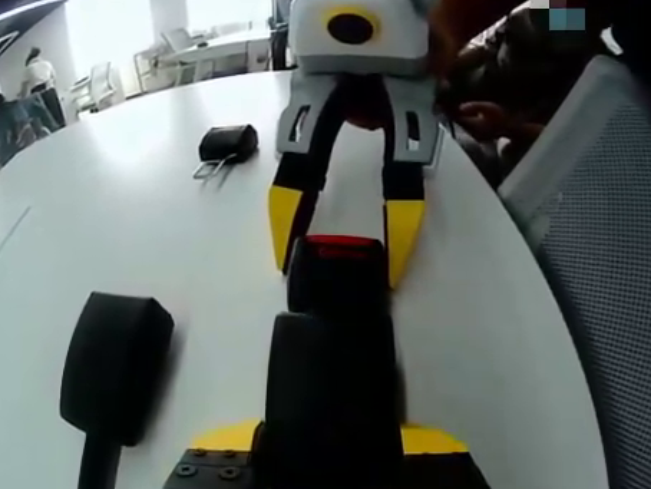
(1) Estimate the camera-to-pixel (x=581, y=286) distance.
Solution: 16.8 centimetres.
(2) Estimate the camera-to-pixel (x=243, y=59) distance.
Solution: 240.2 centimetres.
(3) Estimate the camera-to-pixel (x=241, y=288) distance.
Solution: 17.1 centimetres.
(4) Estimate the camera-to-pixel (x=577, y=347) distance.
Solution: 15.6 centimetres.
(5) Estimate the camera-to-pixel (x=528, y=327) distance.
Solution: 14.9 centimetres.
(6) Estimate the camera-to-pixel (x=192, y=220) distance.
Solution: 21.8 centimetres.
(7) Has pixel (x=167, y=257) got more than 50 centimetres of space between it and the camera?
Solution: No.
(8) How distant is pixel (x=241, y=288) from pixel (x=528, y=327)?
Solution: 17.5 centimetres.
